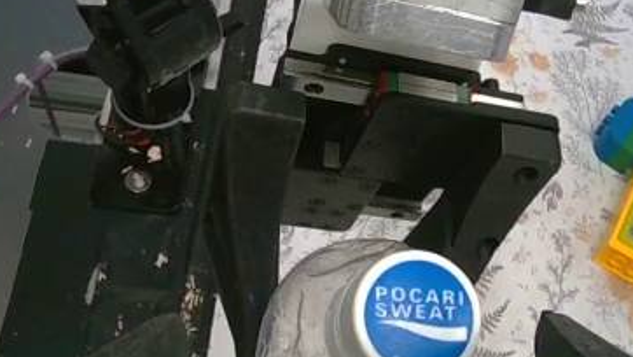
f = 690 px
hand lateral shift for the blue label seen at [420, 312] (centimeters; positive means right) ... +1.3
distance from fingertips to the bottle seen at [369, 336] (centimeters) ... 0.6
